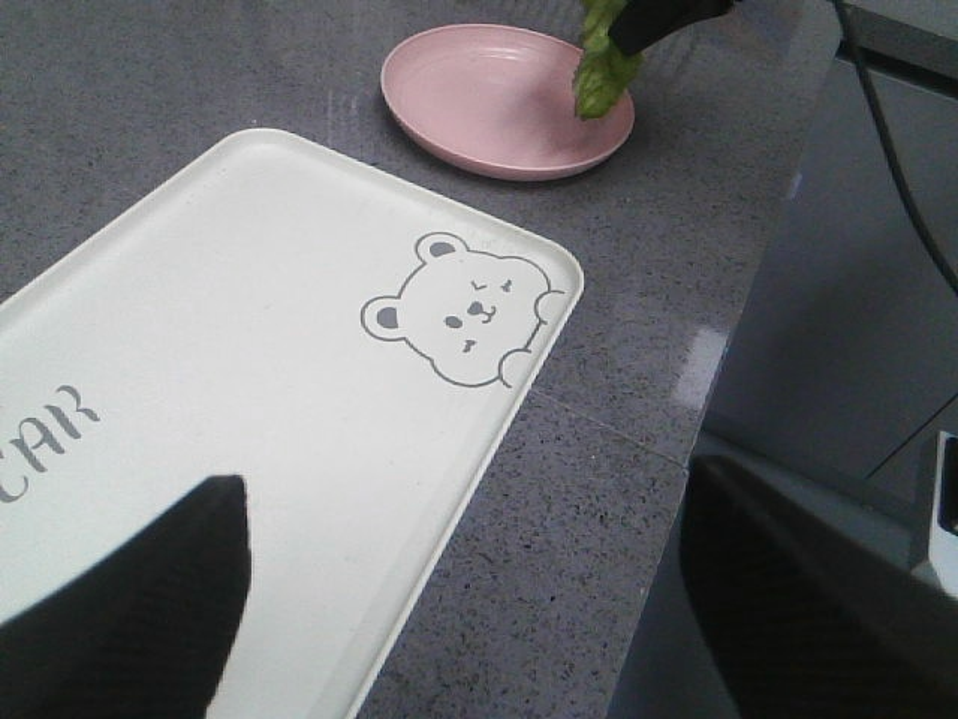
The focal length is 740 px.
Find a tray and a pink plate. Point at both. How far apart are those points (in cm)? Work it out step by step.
Tray: pixel (297, 321), depth: about 42.5 cm
Pink plate: pixel (481, 93), depth: about 60.0 cm
Offset across the image: about 21.6 cm
Depth offset = 60.0 - 42.5 = 17.5 cm
Straight-line distance = sqrt(offset across the image^2 + depth offset^2) = sqrt(21.6^2 + 17.5^2) = 27.8 cm
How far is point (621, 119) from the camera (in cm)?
57.5
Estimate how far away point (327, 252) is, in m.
0.464
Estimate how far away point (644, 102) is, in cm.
63.4
